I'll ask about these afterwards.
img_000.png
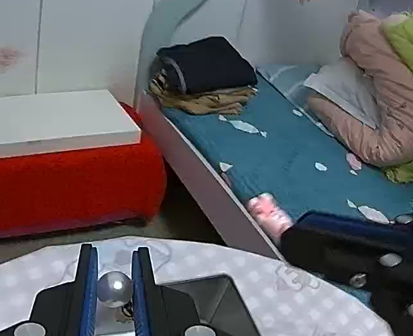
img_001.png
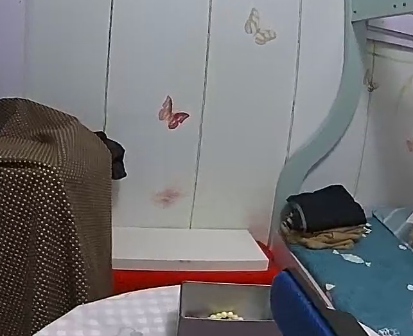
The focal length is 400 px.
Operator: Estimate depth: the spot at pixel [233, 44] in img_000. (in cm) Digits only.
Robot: 154.4
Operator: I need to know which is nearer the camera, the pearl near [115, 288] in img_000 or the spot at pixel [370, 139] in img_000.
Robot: pearl near [115, 288] in img_000
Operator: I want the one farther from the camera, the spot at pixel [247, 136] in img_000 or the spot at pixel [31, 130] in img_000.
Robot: spot at pixel [247, 136] in img_000
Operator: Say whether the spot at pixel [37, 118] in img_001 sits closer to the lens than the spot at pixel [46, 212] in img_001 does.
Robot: No
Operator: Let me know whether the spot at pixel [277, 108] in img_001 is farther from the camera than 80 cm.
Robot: Yes
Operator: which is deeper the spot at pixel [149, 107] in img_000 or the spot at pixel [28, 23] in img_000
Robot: spot at pixel [149, 107] in img_000
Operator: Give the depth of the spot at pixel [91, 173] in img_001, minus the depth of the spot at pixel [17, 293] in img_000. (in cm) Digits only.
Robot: 72.0
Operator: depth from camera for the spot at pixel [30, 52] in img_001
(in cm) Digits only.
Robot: 141.1
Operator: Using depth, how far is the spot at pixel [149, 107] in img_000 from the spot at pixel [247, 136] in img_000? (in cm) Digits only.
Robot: 36.9
